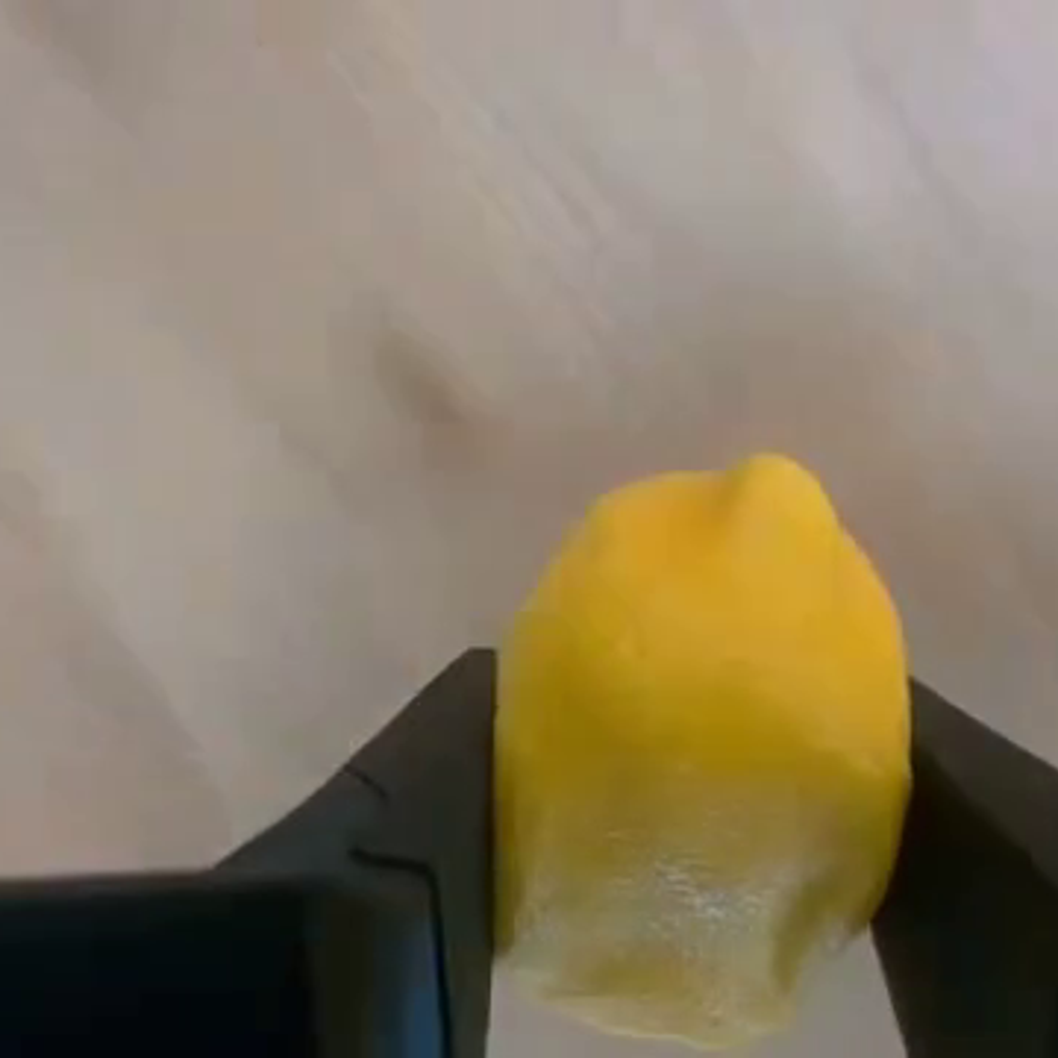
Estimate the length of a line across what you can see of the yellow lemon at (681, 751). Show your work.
Physical size ≈ 3.5 cm
Edges: (498, 754), (906, 748)
Apparent size = √((906 - 498)² + (754 - 748)²) = 408 px
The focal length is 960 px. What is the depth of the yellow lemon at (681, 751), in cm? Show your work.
Depth = focal length · physical size / apparent size = 960 · 3.5 / 408 = 8.2 cm
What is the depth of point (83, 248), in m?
0.15
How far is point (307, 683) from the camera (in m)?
0.16
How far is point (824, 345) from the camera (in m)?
0.14
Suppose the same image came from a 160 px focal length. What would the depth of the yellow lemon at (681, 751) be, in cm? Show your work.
Depth = focal length · physical size / apparent size = 160 · 3.5 / 408 = 1.4 cm
